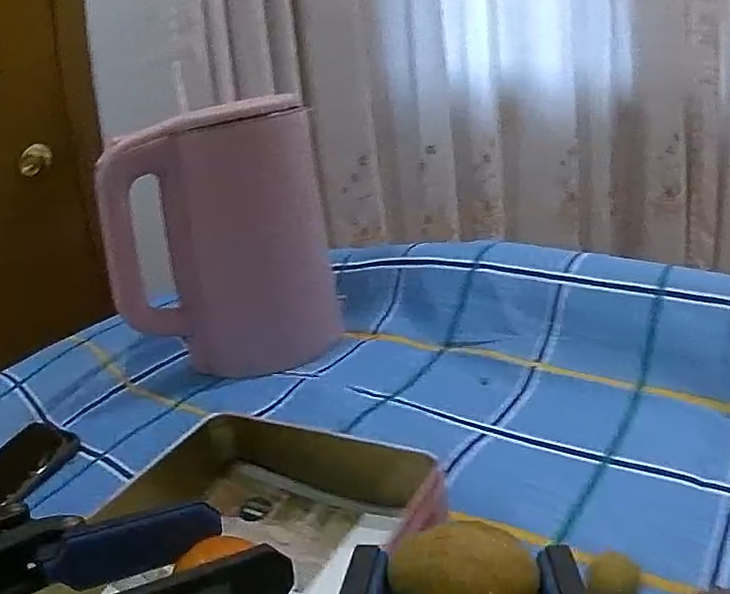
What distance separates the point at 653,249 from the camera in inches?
53.64

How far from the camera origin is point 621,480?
299 mm

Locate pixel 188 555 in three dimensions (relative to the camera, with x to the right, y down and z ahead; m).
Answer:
(-0.056, 0.076, 0.169)

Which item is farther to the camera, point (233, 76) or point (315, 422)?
point (233, 76)

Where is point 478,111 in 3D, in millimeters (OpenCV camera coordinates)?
(218, -381, 1189)

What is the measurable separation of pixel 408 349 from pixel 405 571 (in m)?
0.382

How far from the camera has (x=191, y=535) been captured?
17.4 cm

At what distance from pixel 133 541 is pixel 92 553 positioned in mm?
14

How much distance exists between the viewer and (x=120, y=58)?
3.246 ft

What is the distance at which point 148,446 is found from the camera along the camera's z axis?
40.4 centimetres

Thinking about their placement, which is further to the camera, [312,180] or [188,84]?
[188,84]

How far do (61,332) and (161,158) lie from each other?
0.803m

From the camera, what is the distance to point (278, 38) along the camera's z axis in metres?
0.994

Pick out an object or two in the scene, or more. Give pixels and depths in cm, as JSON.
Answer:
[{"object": "brownish-green fruit", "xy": [465, 584], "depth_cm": 9.5}]

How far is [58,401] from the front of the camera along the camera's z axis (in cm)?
47.4

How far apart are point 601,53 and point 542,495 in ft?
3.969

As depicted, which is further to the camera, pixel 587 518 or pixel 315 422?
pixel 315 422

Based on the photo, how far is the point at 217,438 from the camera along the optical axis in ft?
1.132
